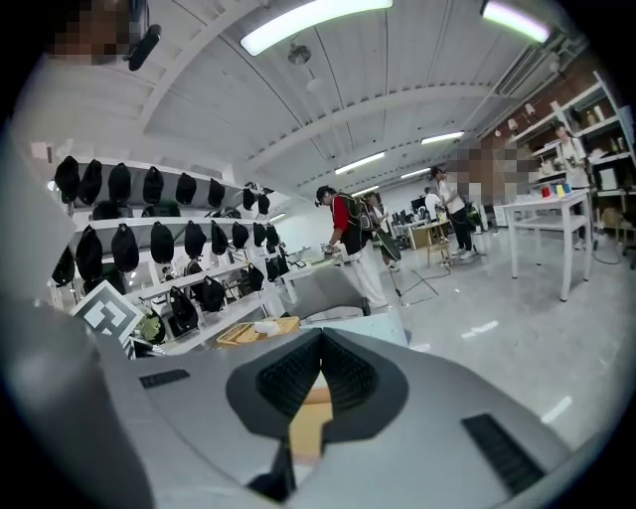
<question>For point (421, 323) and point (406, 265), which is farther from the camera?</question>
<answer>Point (406, 265).</answer>
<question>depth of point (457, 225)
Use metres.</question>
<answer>1.96 m from the camera.</answer>
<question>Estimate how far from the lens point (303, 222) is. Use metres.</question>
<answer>4.66 m, roughly.</answer>
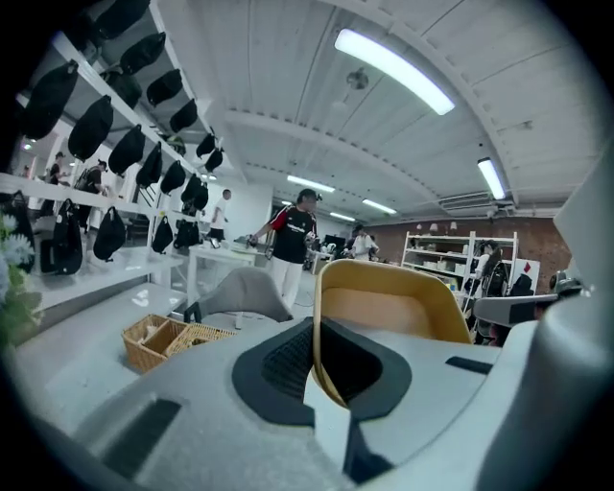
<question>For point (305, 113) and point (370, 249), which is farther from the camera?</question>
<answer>Point (370, 249).</answer>
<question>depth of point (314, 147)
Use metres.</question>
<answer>2.26 m from the camera.</answer>
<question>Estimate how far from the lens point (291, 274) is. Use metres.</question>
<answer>1.78 m, roughly.</answer>
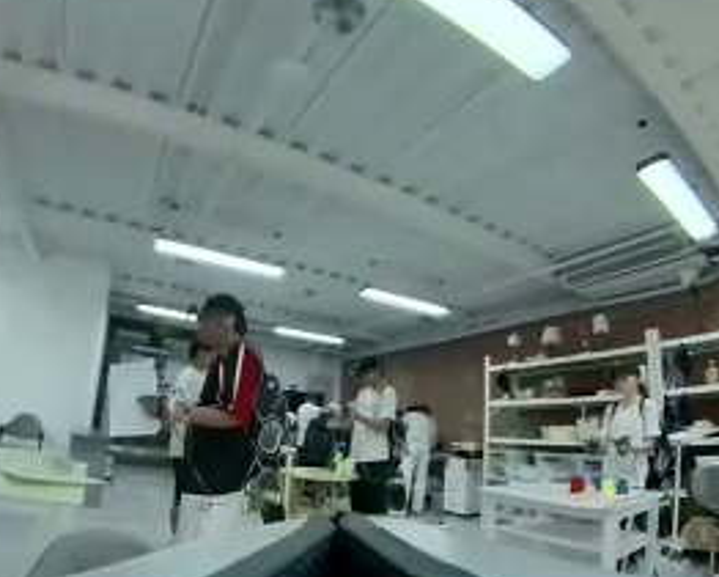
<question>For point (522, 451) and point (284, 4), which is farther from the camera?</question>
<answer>Point (522, 451).</answer>
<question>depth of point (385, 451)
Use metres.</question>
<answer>3.08 m from the camera.</answer>
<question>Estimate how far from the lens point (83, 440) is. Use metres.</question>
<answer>3.29 m, roughly.</answer>
